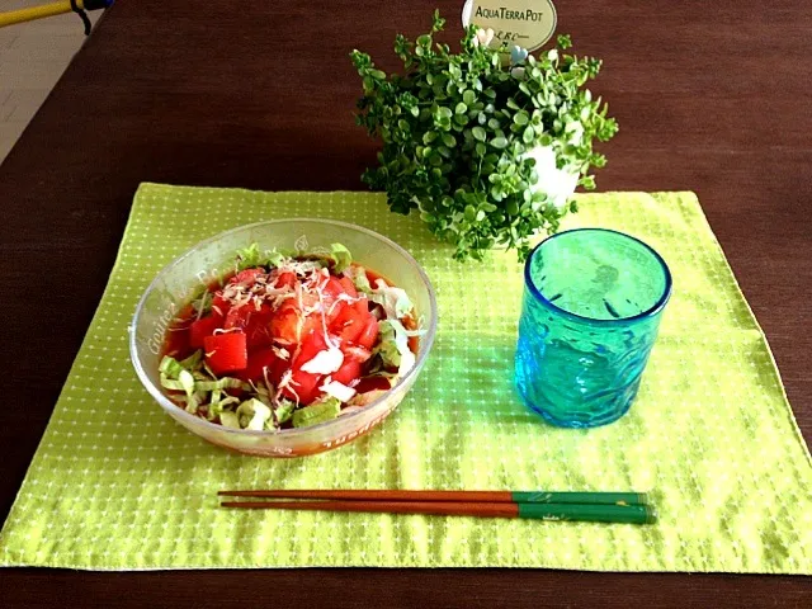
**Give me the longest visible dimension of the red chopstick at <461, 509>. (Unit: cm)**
Roughly 22.0 centimetres.

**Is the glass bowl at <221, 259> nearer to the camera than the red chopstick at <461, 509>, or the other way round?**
The red chopstick.

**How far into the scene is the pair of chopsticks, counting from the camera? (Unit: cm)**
Roughly 59.3 centimetres.

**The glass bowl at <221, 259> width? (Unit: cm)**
Roughly 17.8 centimetres.

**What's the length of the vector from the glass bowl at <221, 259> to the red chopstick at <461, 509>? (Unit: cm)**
Roughly 21.8 centimetres.

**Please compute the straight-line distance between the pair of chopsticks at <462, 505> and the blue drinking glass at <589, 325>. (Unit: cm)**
Roughly 11.3 centimetres.

